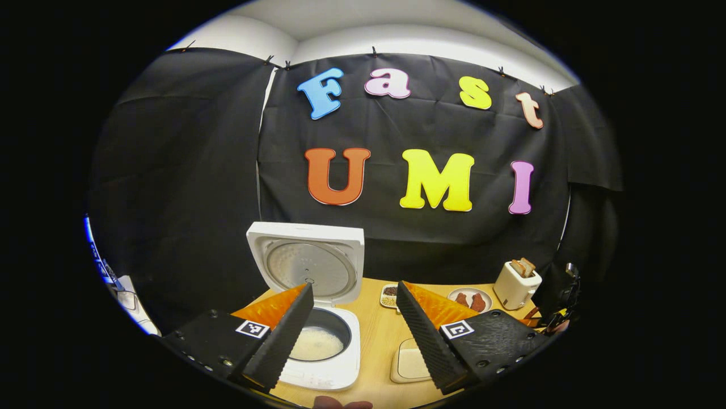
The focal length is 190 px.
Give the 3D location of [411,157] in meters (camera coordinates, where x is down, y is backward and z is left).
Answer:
(-0.250, -0.775, -0.225)

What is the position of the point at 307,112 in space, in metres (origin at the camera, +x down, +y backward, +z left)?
(-0.559, -0.803, 0.284)

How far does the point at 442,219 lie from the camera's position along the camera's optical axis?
0.78 metres

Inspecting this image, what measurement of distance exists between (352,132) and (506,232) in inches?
36.73

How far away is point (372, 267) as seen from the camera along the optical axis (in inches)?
33.72

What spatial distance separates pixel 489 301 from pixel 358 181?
2.734 ft

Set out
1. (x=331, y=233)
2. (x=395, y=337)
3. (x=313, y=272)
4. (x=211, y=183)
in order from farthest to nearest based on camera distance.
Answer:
(x=211, y=183) → (x=395, y=337) → (x=313, y=272) → (x=331, y=233)

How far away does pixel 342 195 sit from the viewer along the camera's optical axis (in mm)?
848

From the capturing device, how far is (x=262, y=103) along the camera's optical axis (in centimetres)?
74.7

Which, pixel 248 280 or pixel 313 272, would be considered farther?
pixel 248 280

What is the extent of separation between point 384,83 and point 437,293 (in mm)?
1125

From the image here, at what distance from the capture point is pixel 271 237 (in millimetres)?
304

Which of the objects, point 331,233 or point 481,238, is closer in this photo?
point 331,233

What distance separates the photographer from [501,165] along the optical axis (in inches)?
26.17

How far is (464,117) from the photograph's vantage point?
2.216 ft

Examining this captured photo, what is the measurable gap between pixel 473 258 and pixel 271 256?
85.7 centimetres

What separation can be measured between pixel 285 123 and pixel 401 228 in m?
0.86

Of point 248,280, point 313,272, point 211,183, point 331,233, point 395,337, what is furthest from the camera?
point 248,280

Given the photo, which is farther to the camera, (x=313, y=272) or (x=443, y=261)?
(x=443, y=261)

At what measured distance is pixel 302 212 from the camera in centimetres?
87.7

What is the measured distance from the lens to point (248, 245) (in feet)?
2.60

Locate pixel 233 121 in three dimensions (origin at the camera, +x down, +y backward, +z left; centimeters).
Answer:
(-46.6, -61.8, 62.1)

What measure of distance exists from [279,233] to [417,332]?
28.6cm
